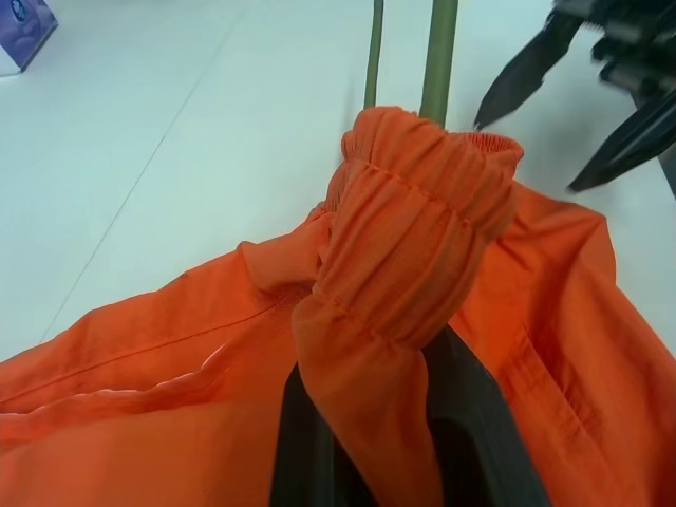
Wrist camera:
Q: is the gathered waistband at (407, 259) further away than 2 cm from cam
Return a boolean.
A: true
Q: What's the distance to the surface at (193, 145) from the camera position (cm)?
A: 35 cm
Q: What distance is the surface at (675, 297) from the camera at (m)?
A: 0.21 m
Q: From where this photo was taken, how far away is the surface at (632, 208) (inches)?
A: 10 in
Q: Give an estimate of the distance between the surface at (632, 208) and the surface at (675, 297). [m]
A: 0.07 m
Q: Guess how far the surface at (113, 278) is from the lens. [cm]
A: 27 cm
